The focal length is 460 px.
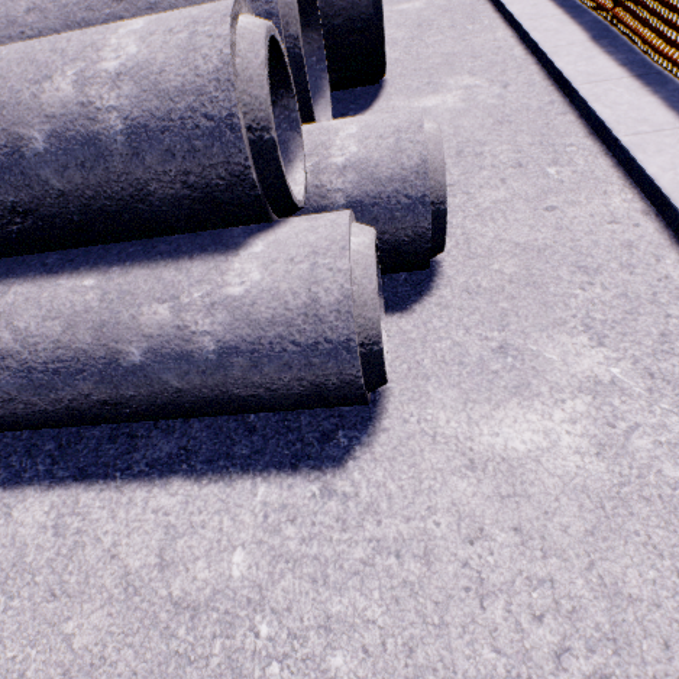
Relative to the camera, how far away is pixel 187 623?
1952 millimetres

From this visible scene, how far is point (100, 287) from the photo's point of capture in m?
2.32

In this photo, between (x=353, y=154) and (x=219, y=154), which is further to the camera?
(x=353, y=154)

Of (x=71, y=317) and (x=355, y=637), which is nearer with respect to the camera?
(x=355, y=637)

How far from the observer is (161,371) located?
7.49 feet

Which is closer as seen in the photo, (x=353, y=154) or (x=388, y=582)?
(x=388, y=582)

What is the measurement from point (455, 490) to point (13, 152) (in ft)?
8.54

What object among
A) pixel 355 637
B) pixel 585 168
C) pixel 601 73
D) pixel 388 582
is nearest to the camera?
pixel 355 637

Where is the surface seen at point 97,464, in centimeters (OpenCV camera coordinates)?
(-144, 75, 268)

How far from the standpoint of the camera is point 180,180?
2.23 metres

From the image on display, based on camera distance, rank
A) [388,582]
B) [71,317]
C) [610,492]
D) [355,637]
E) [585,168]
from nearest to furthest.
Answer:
[355,637] → [388,582] → [610,492] → [71,317] → [585,168]

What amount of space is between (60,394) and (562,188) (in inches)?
157

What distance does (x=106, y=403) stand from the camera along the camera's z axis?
7.97 feet

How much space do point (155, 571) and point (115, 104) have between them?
7.02ft

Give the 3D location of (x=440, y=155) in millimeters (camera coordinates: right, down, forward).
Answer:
(628, -1119, 3021)

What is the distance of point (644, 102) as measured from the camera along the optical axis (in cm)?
455

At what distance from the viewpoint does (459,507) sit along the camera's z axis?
216 centimetres

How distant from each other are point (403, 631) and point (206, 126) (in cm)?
230

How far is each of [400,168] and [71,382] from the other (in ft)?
7.30

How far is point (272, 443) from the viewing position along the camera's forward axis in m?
2.59

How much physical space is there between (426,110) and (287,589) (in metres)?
5.33

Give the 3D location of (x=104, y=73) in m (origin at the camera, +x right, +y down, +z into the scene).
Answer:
(-1.01, -1.13, 2.13)

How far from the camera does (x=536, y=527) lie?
2032 mm
